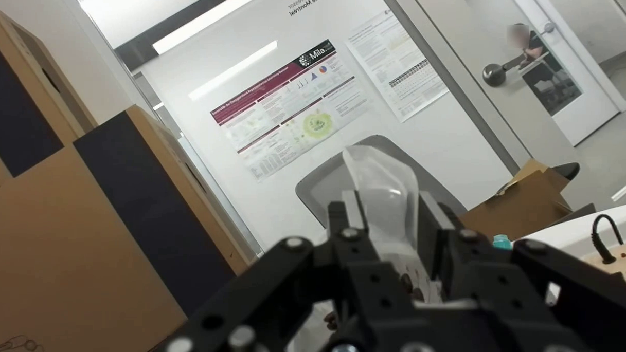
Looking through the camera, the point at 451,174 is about 2295 millimetres away.
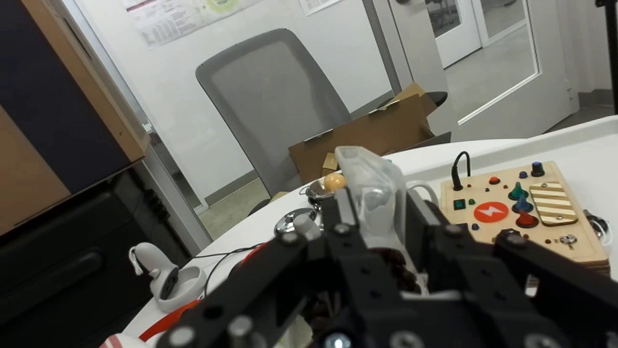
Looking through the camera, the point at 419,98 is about 1124 millimetres away.
